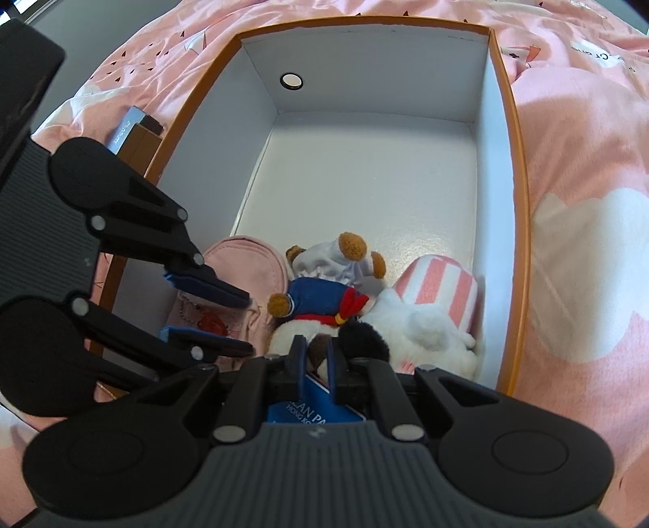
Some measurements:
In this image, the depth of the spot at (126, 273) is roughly 7 in.
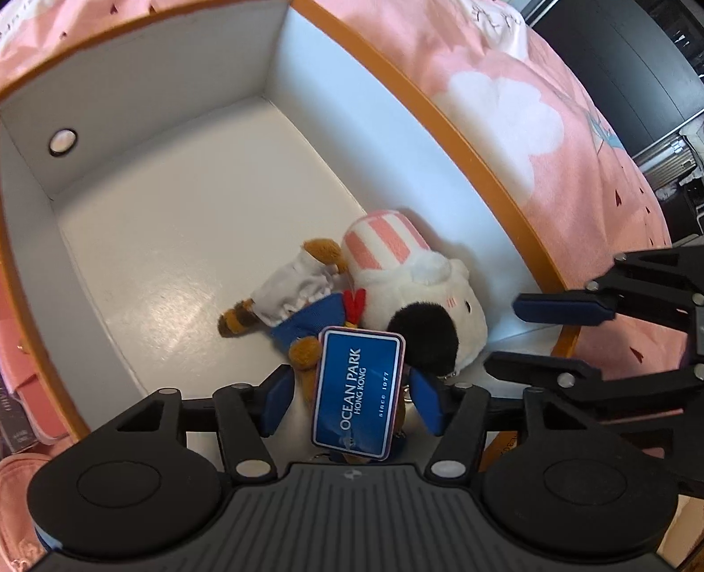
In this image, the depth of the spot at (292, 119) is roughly 11 in.
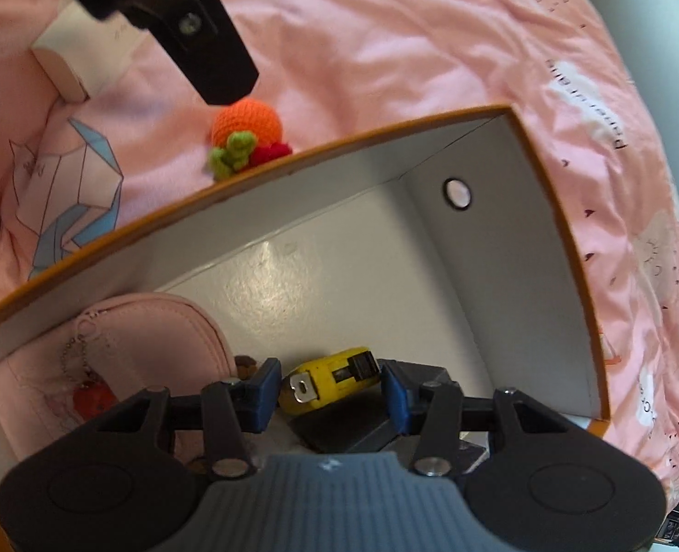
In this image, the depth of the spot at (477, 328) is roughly 10 in.
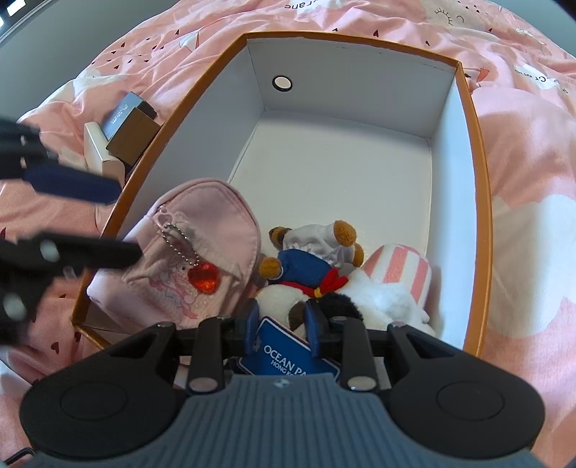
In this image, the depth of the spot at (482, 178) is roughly 5 in.
